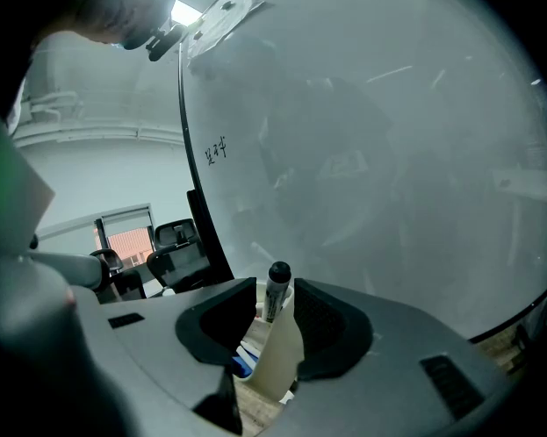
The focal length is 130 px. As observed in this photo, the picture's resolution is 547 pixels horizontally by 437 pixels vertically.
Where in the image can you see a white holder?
(279, 359)

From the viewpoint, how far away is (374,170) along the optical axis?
0.260 feet

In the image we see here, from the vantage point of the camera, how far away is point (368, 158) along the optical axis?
79mm

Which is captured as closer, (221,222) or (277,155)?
(277,155)

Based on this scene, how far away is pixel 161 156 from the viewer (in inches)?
69.19

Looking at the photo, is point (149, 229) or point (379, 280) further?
point (149, 229)

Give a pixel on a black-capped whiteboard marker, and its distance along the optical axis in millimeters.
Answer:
(277, 286), 92 millimeters

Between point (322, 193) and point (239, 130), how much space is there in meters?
0.12

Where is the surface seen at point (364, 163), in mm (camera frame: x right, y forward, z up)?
(67, 81, 40)

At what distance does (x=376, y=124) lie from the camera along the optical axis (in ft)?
0.23

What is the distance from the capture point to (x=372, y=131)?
0.07 meters

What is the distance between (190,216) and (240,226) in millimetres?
2343

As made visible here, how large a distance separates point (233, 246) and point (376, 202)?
177mm

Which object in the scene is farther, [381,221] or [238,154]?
[238,154]

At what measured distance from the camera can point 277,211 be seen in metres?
0.13

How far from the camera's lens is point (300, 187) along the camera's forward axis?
113 mm

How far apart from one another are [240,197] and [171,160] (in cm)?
268.9

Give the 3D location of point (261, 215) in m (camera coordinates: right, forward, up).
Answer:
(-0.013, 0.144, 0.003)

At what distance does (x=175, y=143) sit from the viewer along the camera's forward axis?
1933 mm
